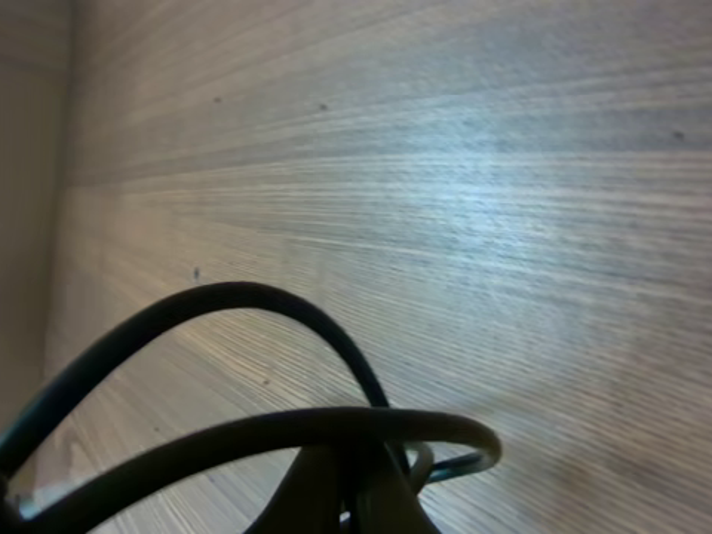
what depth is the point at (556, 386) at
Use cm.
Estimated at 16.7cm.

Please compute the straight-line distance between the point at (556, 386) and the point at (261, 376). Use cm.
Roughly 18.6cm.

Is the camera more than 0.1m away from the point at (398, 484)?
no

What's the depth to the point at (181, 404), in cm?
That's 38.1cm.

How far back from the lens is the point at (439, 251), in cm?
It's roughly 20.6cm from the lens.

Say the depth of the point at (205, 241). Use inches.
Around 14.2in.

